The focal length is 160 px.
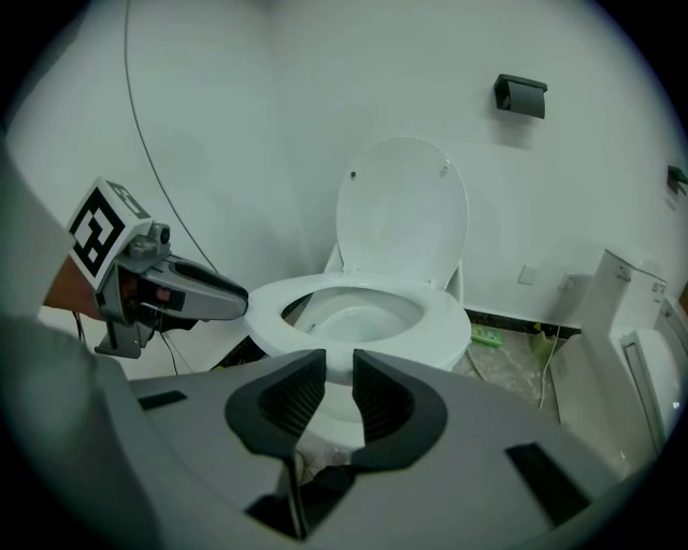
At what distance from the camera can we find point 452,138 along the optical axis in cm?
43.2

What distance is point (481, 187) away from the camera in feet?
1.540

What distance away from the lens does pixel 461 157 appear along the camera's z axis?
1.484 feet

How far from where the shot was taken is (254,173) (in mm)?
671

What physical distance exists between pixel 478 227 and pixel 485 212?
0.224 feet

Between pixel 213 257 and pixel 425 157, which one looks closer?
pixel 425 157

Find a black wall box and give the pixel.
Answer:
(520, 95)

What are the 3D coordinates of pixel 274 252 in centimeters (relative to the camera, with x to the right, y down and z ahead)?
(-39.5, -11.6, 88.4)

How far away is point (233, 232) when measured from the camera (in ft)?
2.164

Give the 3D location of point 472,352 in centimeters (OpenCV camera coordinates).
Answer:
(62.2, 38.6, 61.3)

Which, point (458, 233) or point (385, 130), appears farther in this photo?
point (385, 130)

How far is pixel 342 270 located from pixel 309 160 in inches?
25.76

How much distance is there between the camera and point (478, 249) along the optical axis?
58.8cm

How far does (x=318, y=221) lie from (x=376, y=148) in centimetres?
61.3

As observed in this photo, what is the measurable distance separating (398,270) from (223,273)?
737 mm

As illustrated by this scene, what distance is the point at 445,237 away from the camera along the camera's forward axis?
36.8 cm

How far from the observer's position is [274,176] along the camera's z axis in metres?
0.774

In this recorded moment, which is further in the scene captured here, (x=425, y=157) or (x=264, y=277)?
(x=264, y=277)
